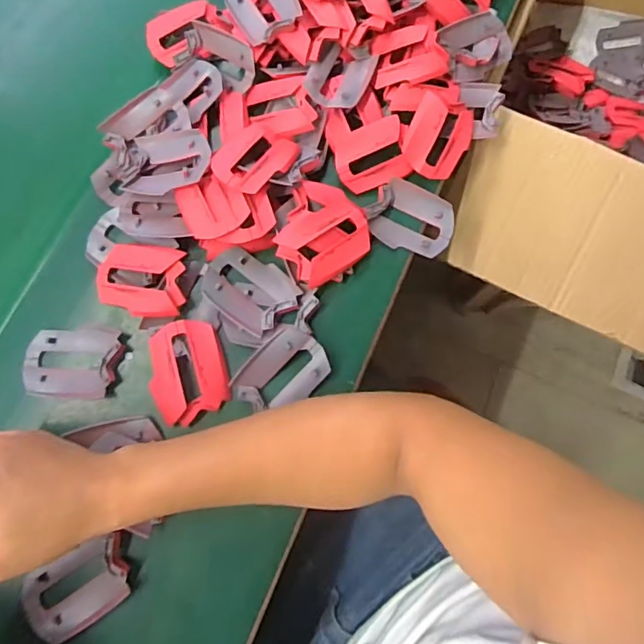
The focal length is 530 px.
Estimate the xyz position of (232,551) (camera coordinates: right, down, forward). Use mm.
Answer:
(-69, 167, 441)

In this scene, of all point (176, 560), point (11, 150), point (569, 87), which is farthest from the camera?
point (11, 150)

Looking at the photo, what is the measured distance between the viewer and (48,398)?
1.455 ft

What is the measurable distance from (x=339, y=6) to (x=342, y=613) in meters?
0.559

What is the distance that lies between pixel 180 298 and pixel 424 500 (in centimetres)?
24.5

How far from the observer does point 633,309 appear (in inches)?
21.05

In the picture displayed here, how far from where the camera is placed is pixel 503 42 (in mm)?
491

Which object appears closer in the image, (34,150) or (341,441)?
(341,441)

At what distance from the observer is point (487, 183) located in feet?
1.749

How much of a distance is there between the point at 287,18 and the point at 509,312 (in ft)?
2.702

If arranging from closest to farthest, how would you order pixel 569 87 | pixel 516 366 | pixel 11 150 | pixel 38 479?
pixel 38 479 → pixel 569 87 → pixel 11 150 → pixel 516 366

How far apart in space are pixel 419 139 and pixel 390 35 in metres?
0.110

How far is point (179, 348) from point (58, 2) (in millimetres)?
673

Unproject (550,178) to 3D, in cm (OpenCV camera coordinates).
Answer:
(23.0, -14.8, 51.4)

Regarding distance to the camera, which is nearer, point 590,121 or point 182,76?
point 182,76

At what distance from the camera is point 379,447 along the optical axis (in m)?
0.402

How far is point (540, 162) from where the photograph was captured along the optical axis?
20.11 inches

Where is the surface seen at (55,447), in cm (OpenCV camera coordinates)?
(-17.6, 7.8, 36.9)

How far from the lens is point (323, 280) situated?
455 mm

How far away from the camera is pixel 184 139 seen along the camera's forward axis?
447 millimetres

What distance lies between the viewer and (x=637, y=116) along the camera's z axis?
694 millimetres

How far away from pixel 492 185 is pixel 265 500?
36.5 cm

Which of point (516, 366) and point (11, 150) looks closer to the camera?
point (11, 150)
